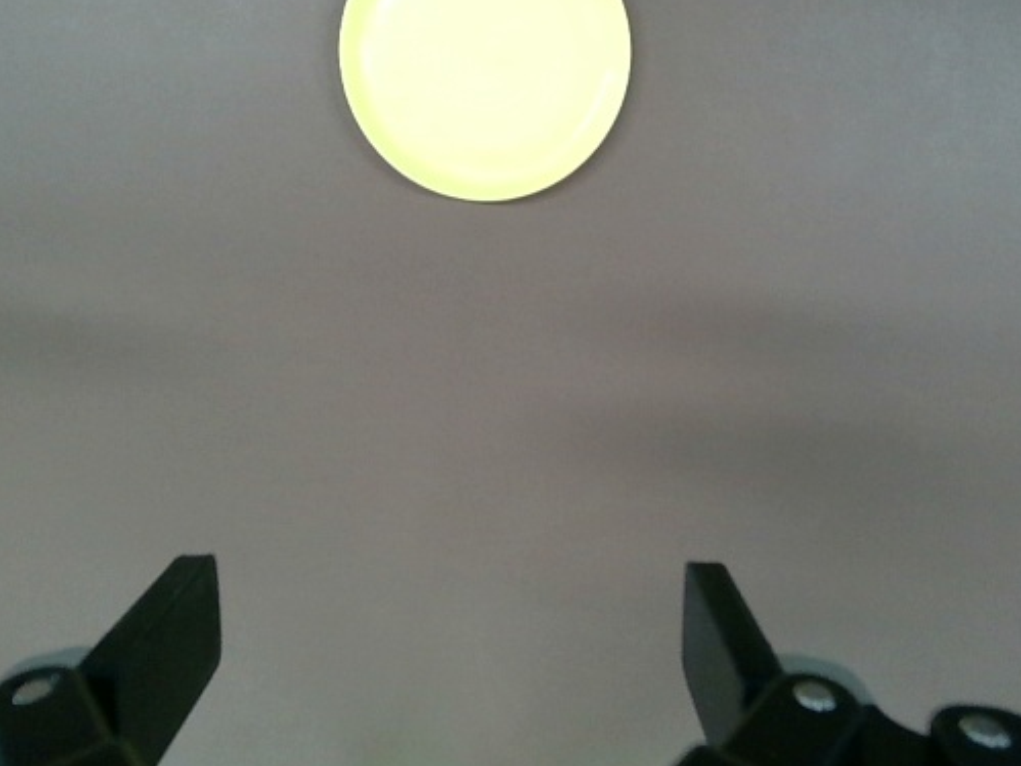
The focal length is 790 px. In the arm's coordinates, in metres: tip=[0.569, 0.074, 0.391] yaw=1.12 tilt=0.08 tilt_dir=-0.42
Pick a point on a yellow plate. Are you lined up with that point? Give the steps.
Yellow plate: pixel (487, 29)
Going straight down, the gripper lands at: (489, 265)
Gap right in the image ≈ 0.001 m
Gap up in the image ≈ 0.156 m
Image right, in the arm's axes = (cos(yaw), sin(yaw)) = (cos(1.12), sin(1.12)) = (0.436, 0.900)
Image up, in the arm's axes = (-sin(yaw), cos(yaw)) = (-0.900, 0.436)
Move = gap right × image right + gap up × image up = 0.001 × (0.436, 0.900) + 0.156 × (-0.900, 0.436) = (-0.140, 0.069) m
Target = tip + move = (0.569, 0.074) + (-0.140, 0.069) = (0.429, 0.143) m
Length of the move = √((-0.140)² + 0.069²) = 0.156 m
Lined up (within 0.02 m)? 0.156 ≥ 0.02, so no
